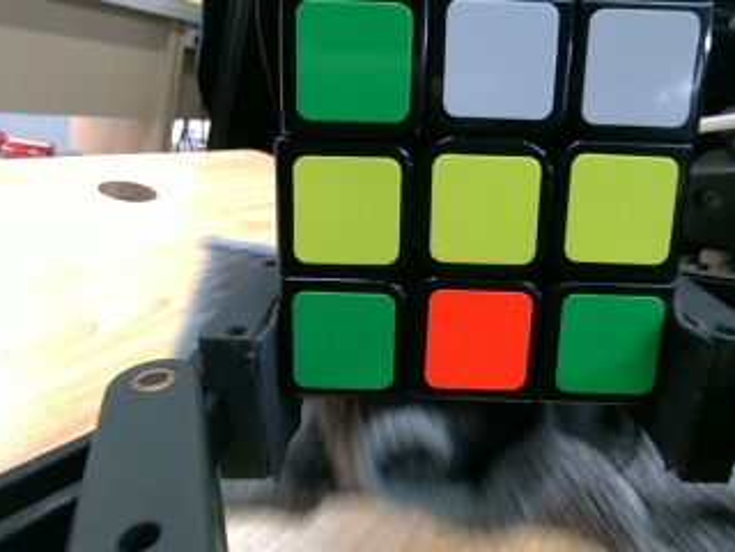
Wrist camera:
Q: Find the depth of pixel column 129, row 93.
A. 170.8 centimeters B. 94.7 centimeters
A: A
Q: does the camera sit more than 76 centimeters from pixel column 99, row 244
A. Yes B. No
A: B
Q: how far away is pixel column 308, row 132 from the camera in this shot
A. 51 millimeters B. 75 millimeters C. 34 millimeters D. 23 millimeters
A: B
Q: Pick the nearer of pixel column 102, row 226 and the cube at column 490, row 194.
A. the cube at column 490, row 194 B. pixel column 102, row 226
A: A
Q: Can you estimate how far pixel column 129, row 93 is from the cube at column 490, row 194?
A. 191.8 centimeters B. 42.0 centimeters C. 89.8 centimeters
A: A
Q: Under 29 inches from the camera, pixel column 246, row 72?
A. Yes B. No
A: B
